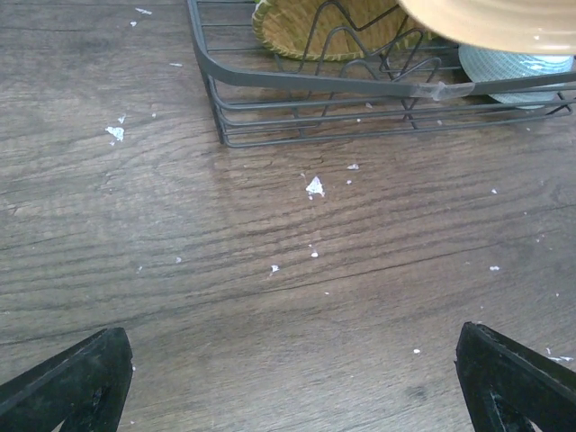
What lateral offset do the fingertips have to make up to be aligned with the pale plate seen at <504, 22> in m? Round it. Digits only. Count right as positive.
0.13
sideways and vertical correction to aim the gripper at the woven tan plate seen at <290, 25> in m? Round it. Digits only. Use signs: + is right and up.
[0.00, 0.09]
Where's the rack seen at <270, 81> relative to you, gripper frame, all three ways in m? Round it. Digits only. Use signs: + is right and up and forward.
[-0.01, 0.06, 0.12]
Robot self-check: advance 0.32 m in gripper direction; still short of the woven tan plate seen at <290, 25>? (yes/no)
no
